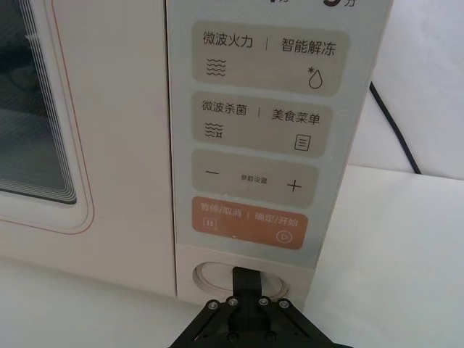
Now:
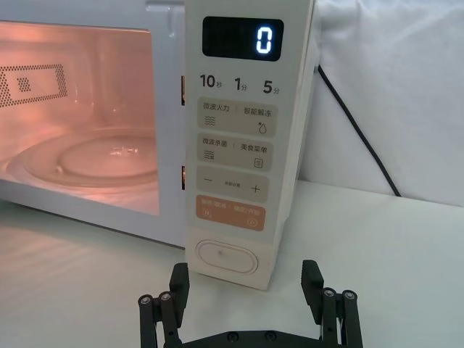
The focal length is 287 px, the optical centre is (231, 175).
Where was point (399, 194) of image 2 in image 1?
[419, 171]
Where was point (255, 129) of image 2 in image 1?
[302, 81]
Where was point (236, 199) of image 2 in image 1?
[260, 203]
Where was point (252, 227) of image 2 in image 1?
[284, 244]
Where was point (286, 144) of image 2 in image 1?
[356, 108]
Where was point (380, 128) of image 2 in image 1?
[404, 92]
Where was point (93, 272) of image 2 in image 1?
[38, 312]
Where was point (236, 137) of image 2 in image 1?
[265, 97]
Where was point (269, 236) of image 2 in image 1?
[310, 256]
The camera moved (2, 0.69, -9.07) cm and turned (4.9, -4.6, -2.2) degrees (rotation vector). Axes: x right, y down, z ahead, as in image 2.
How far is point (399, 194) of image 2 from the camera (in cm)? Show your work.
Match in image 1: (419, 171)
Lens distortion: small
Corrected for the turn = (419, 171) rotated by (-4.9, 4.6, 2.2) degrees = (454, 204)
Shift in x = 454 - 399 = 55 px
Pixels from centre = 454 - 231 = 223 px
Depth = (focal length * move right - pixels from centre * move ahead) / shift = (287 * 2 - 223 * (-9.07)) / 55 = (574 - (-2022.61)) / 55 = 2596.61 / 55 = 47.2 cm
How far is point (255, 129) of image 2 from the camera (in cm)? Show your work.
Match in image 1: (302, 81)
Lens distortion: small
Corrected for the turn = (302, 81) rotated by (-4.9, 4.6, 2.2) degrees = (328, 109)
Shift in x = 328 - 255 = 73 px
Pixels from centre = 328 - 231 = 97 px
Depth = (focal length * move right - pixels from centre * move ahead) / shift = (287 * 2 - 97 * (-9.07)) / 73 = (574 - (-879.79)) / 73 = 1453.79 / 73 = 19.9 cm
